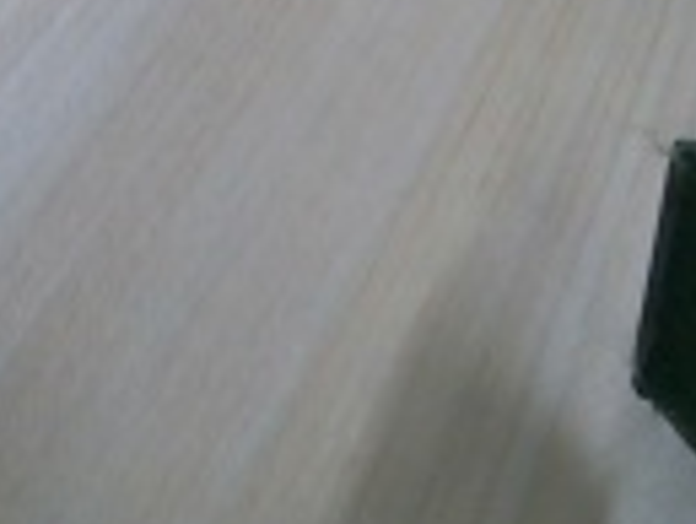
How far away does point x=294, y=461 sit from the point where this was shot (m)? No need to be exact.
Around 0.11 metres.
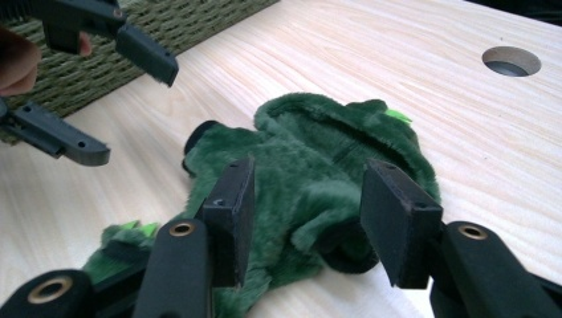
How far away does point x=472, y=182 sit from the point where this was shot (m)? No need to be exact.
Around 0.21 metres.
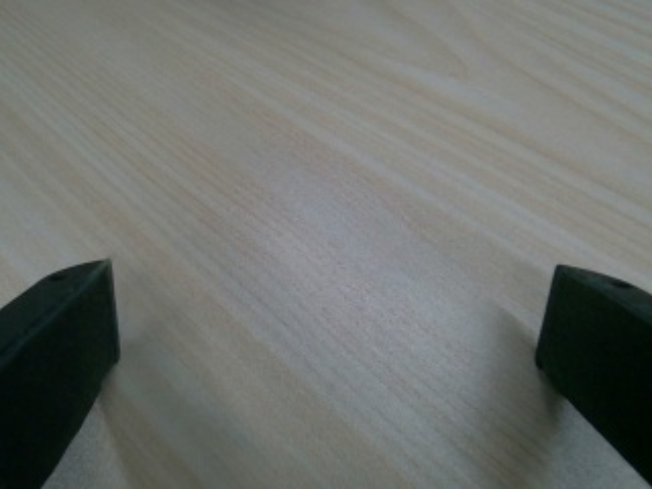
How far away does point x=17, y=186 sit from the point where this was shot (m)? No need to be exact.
Around 0.11 metres.
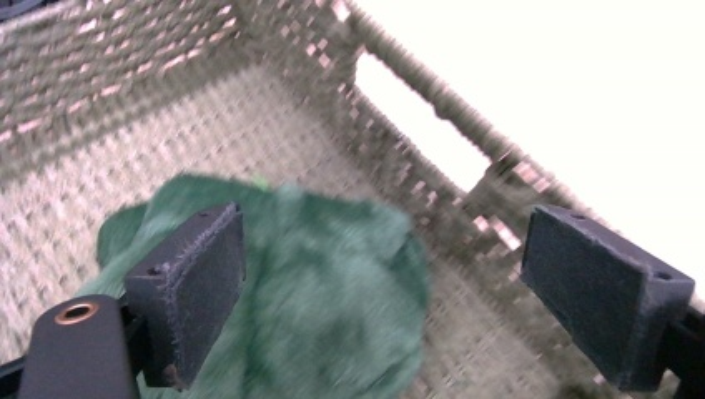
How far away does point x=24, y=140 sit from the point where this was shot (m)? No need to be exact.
Around 0.24 metres.
